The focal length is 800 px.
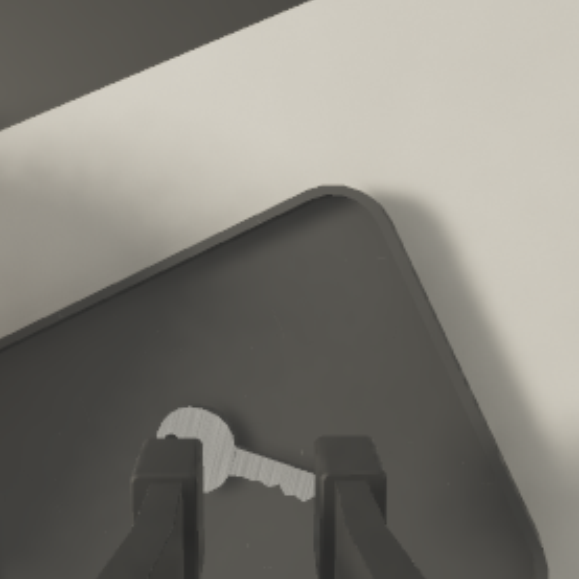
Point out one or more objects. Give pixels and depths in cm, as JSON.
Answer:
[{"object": "tray", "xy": [285, 375], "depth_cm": 19.0}, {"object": "key", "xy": [233, 454], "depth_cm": 19.0}]

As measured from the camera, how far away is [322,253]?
7.33 inches

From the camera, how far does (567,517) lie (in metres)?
0.181

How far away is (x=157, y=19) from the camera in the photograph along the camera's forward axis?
19.6 cm

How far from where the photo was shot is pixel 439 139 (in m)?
0.182

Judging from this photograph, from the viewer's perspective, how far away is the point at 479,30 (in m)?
0.178

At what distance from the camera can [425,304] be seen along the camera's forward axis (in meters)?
0.174
